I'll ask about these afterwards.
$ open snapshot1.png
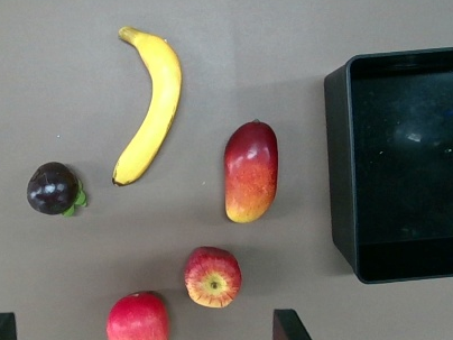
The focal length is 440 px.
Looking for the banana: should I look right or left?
left
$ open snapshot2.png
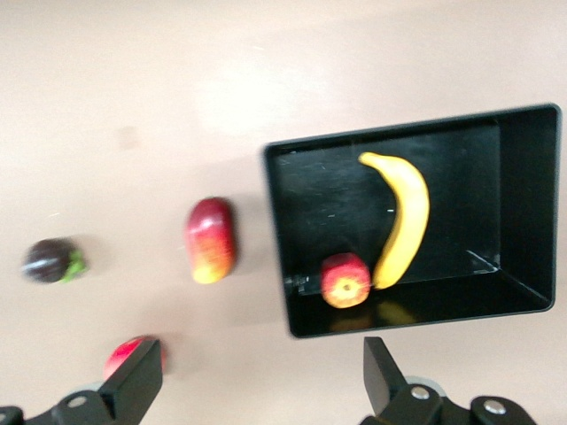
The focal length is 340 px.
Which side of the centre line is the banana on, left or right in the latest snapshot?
right
